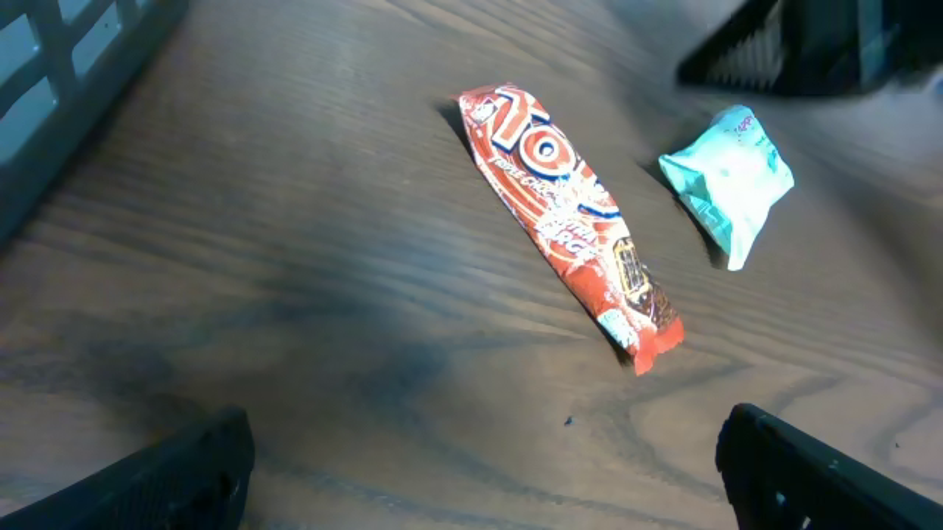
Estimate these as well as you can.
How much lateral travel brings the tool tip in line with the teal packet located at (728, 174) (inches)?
Measured sideways from the fingers, the position of the teal packet located at (728, 174) is 6.2 inches right.
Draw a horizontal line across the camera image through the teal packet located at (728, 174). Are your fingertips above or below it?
The fingertips appear below the teal packet located at (728, 174) in the camera image.
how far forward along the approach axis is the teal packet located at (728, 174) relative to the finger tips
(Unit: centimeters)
To be level with the teal packet located at (728, 174), the gripper must still advance 21.9 centimeters.
